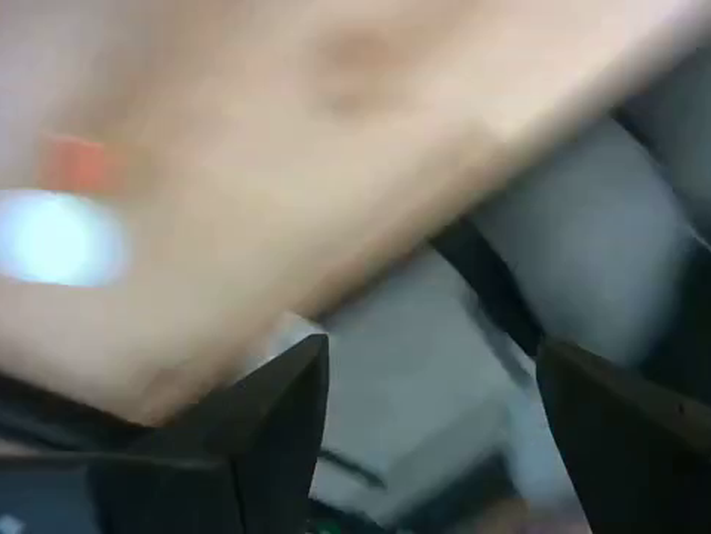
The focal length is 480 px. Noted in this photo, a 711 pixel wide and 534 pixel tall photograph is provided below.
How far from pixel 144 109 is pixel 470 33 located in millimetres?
126

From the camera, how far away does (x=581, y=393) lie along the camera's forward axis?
0.08 m

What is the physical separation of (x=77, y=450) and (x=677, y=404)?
0.874ft

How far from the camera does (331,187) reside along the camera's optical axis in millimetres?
212

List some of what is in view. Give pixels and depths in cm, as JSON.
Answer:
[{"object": "blurred white cap", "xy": [48, 236], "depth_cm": 19.6}]

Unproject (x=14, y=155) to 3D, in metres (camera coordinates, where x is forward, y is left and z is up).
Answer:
(0.176, 0.119, 0.039)

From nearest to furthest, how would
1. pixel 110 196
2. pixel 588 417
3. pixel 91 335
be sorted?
pixel 588 417, pixel 110 196, pixel 91 335

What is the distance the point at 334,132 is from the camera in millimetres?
198

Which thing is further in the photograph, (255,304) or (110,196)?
(255,304)

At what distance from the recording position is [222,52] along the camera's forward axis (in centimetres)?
17.1

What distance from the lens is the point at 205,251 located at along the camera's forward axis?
217mm

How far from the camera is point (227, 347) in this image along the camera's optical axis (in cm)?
25.4

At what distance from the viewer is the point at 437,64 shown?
19.0 centimetres

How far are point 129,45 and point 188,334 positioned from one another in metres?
0.13

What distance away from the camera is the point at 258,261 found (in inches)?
8.93

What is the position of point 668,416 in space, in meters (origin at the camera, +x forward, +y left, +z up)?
(0.064, -0.045, -0.021)

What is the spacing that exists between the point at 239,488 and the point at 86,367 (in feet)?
0.70

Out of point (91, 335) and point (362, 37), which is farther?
point (91, 335)
